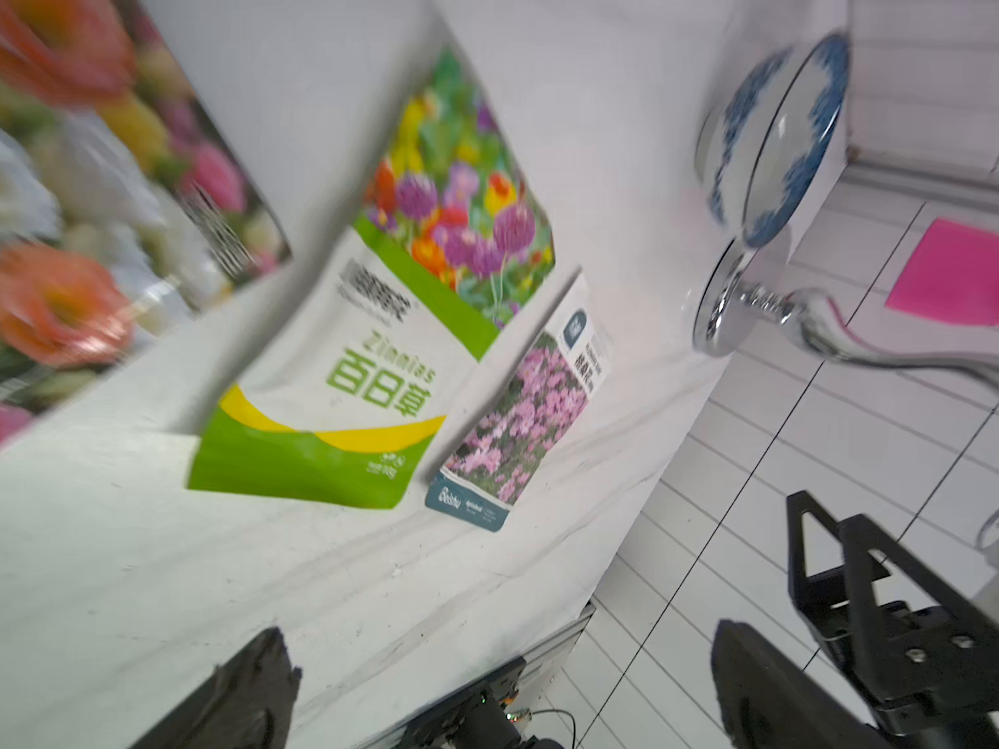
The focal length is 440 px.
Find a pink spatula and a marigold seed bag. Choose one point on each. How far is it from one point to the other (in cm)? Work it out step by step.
Pink spatula: at (975, 279), depth ≈ 36.6 cm
Marigold seed bag: at (325, 423), depth ≈ 19.7 cm
Gap in the image plane ≈ 49.2 cm
Depth gap = 36.6 − 19.7 = 16.9 cm
Distance = √(gap in the image plane² + depth gap²) = √(49.2² + 16.9²) = 52.0 cm
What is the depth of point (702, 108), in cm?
28.9
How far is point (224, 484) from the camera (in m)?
0.183
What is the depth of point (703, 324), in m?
0.465
